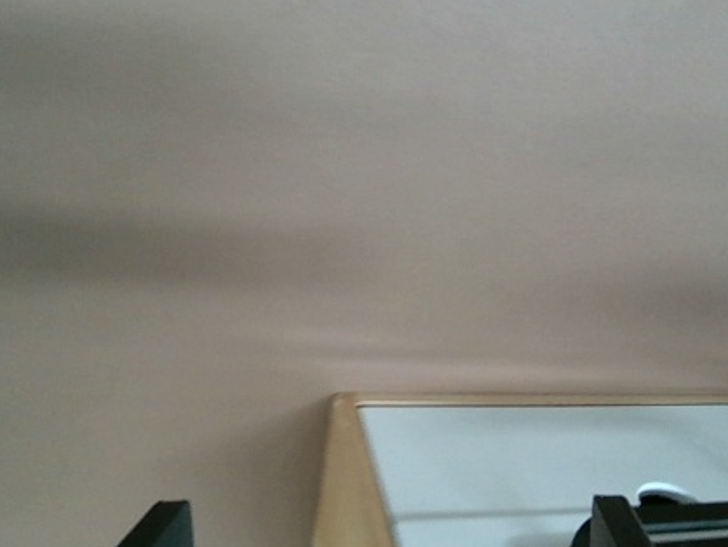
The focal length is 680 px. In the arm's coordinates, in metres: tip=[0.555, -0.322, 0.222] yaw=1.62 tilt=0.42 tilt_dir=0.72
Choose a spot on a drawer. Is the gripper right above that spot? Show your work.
Drawer: at (446, 460)
Where the gripper would land: (304, 206)
Error right in the picture ≈ 0.059 m
Error up in the picture ≈ -0.133 m
Picture right, in the arm's axes = (cos(yaw), sin(yaw)) = (cos(1.62), sin(1.62)) = (-0.049, 0.999)
Picture up, in the arm's axes = (-sin(yaw), cos(yaw)) = (-0.999, -0.049)
Move = error right × picture right + error up × picture up = 0.059 × (-0.049, 0.999) + (-0.133) × (-0.999, -0.049) = (0.130, 0.065) m
New position = tip + move = (0.555, -0.322) + (0.130, 0.065) = (0.685, -0.257) m
Length of the move = √(0.130² + 0.065²) = 0.145 m
Lined up (within 0.02 m)? 0.145 ≥ 0.02, so no
